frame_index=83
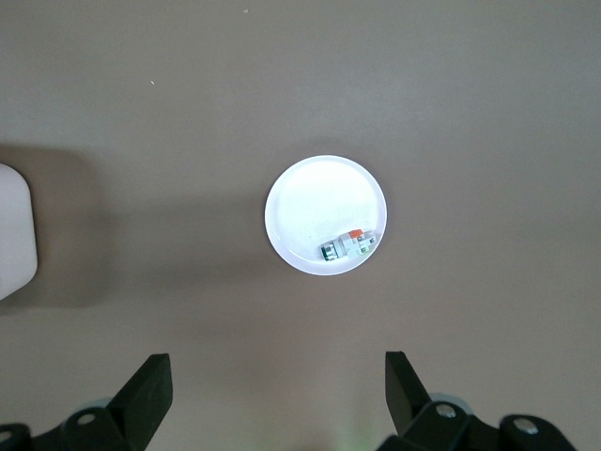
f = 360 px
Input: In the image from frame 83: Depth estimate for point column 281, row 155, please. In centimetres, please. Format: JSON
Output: {"estimate_cm": 55.0}
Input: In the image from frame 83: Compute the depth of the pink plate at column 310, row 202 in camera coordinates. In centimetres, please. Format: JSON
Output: {"estimate_cm": 56.1}
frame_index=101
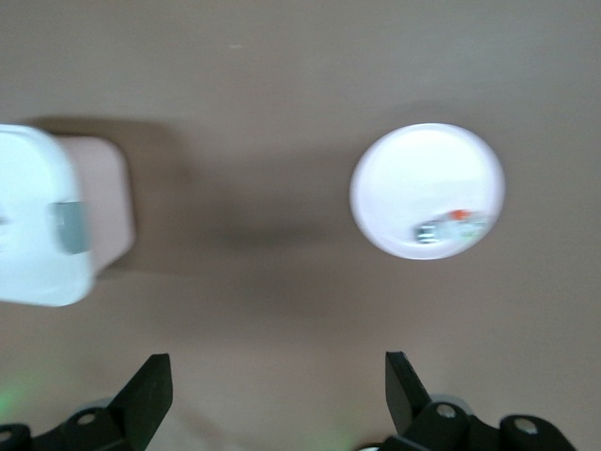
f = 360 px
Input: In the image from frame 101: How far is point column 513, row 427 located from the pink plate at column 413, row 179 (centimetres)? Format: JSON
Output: {"estimate_cm": 42.3}
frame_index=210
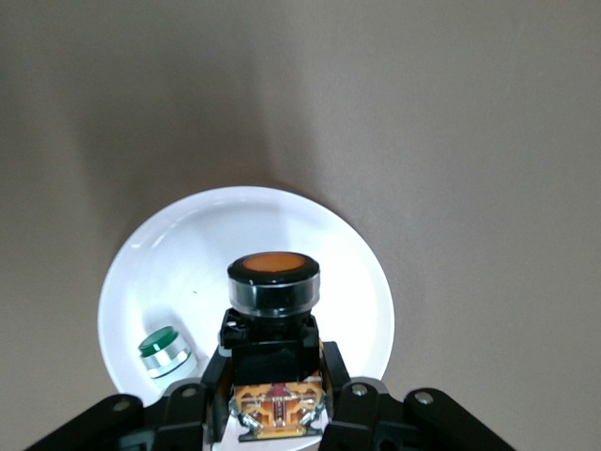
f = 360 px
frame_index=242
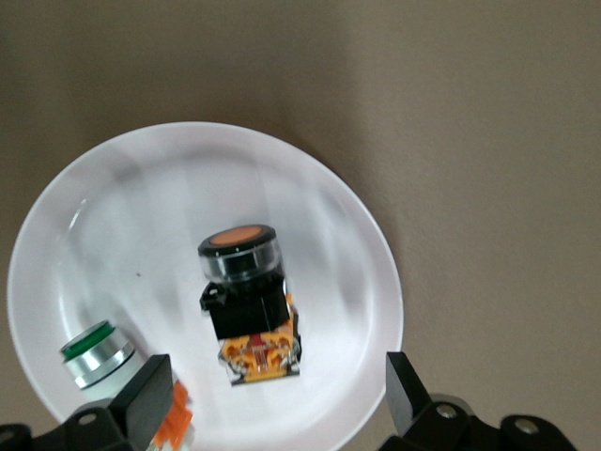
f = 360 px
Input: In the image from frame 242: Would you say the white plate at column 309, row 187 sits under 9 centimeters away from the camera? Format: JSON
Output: {"estimate": false}
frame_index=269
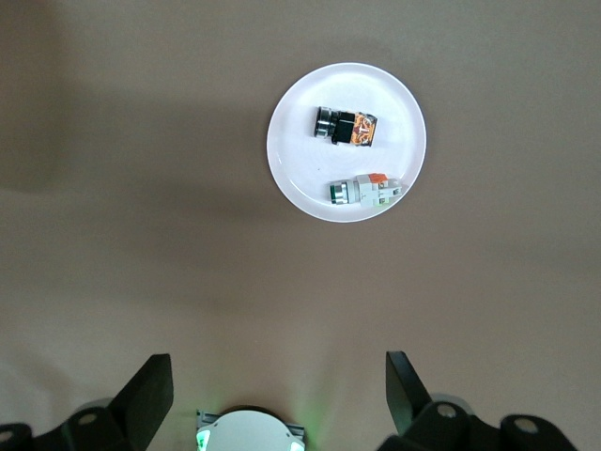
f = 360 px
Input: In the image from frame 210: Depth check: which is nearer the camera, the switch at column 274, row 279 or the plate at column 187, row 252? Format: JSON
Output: {"estimate": "switch"}
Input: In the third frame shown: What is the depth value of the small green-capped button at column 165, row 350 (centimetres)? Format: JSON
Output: {"estimate_cm": 21.6}
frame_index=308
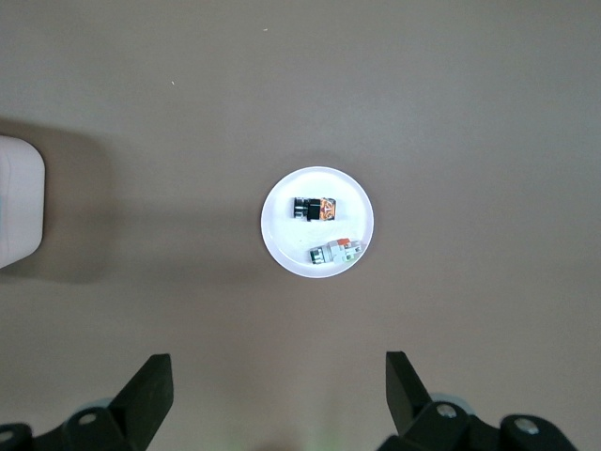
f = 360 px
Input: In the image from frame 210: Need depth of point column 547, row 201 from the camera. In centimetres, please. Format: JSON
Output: {"estimate_cm": 24.1}
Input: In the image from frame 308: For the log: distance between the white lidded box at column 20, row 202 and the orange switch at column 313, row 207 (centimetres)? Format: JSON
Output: {"estimate_cm": 43.6}
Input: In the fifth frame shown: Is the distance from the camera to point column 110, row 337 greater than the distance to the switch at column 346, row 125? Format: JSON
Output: {"estimate": true}
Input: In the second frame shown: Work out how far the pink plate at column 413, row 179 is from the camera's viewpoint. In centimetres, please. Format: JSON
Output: {"estimate_cm": 49.0}
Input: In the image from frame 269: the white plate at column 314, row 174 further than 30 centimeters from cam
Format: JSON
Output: {"estimate": true}
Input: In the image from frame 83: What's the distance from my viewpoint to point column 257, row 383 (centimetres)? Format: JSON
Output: {"estimate_cm": 62.8}
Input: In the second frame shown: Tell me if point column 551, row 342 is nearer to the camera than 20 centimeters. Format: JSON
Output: {"estimate": false}
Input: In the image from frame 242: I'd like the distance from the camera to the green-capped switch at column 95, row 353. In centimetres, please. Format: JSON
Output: {"estimate_cm": 16.3}
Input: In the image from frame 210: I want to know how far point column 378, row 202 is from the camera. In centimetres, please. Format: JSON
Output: {"estimate_cm": 23.5}
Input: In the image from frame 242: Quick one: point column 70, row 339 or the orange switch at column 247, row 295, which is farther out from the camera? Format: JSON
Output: {"estimate": "point column 70, row 339"}
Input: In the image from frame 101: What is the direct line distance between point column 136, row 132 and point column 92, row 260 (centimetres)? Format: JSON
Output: {"estimate_cm": 20.2}
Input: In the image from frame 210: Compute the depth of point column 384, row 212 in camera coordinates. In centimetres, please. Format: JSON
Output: {"estimate_cm": 23.6}
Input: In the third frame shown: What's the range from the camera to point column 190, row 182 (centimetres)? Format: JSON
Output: {"estimate_cm": 22.6}
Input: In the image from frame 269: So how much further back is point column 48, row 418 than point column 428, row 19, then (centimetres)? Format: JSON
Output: {"estimate_cm": 25.8}
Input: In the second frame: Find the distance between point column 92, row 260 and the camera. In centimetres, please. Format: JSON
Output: {"estimate_cm": 48.5}
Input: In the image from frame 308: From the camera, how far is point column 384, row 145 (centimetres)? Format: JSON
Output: {"estimate_cm": 59.4}
